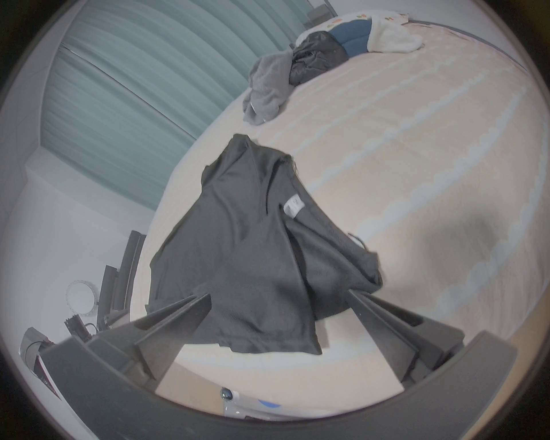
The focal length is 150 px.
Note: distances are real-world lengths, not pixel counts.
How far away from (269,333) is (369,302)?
9.0 centimetres

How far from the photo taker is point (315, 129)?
0.204 meters

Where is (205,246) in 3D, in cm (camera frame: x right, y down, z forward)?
(-12.8, 4.9, 25.8)

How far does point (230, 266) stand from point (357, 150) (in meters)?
0.210

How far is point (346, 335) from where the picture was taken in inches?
3.51

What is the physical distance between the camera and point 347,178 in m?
0.143

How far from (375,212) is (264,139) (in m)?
0.262

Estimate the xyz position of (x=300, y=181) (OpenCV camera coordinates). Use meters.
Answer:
(0.032, -0.049, 0.182)

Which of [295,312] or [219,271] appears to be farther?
[219,271]

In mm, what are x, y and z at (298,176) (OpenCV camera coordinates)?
(31, -57, 187)

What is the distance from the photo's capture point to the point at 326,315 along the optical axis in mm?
104

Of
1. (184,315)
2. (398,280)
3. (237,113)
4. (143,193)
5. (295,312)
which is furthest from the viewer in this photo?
(143,193)

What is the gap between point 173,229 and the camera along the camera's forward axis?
40.3 cm

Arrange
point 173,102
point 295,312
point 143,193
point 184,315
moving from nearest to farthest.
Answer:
point 184,315 → point 295,312 → point 173,102 → point 143,193

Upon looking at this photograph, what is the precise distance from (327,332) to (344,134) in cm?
21.7

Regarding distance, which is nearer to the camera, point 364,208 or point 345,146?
point 364,208

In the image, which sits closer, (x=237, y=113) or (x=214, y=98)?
(x=237, y=113)

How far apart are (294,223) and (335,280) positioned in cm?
7.2

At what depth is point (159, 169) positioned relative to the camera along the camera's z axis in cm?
160.0

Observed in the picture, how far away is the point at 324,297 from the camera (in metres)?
0.110

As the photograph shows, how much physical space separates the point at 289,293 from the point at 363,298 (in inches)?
2.57

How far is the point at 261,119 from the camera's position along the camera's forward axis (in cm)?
32.0

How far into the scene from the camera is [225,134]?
527 mm
